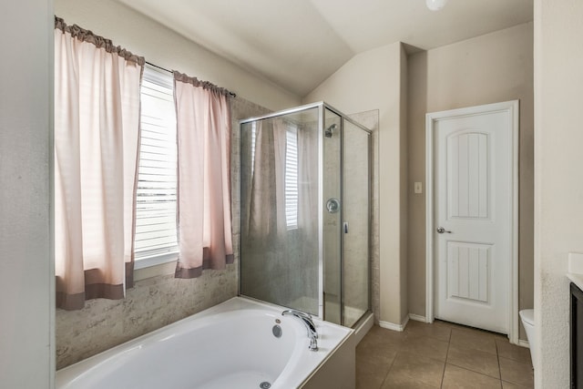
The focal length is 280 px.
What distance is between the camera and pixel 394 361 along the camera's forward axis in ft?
7.01

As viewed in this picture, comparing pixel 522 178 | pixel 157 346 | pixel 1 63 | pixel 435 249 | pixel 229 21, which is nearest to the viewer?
pixel 1 63

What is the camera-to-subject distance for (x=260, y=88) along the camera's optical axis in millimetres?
2586

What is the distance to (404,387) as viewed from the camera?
1.85 metres

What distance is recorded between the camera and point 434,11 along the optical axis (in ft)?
7.28

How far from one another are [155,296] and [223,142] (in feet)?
3.81

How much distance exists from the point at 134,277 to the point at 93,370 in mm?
475

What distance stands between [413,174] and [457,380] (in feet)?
5.74

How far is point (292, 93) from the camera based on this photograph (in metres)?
3.03

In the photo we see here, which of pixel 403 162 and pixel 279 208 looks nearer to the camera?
pixel 279 208

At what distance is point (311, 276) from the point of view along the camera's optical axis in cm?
210

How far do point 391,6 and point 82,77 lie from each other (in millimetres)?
2183

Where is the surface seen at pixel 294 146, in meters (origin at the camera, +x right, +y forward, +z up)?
(0.02, 2.15, 0.38)

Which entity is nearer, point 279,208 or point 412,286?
point 279,208

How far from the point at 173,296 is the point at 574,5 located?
2576 mm

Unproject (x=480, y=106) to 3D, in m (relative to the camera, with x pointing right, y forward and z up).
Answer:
(1.70, 2.49, 0.80)

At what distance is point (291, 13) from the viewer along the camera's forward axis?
6.88 feet

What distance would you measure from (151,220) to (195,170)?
0.43 meters

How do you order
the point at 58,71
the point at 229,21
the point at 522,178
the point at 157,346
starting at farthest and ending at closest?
the point at 522,178
the point at 229,21
the point at 157,346
the point at 58,71

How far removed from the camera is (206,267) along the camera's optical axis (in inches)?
80.0

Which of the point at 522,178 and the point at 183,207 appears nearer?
the point at 183,207

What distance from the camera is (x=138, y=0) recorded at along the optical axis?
1574 millimetres

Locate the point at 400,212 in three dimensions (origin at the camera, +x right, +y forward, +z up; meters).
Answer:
(1.03, 2.62, -0.17)
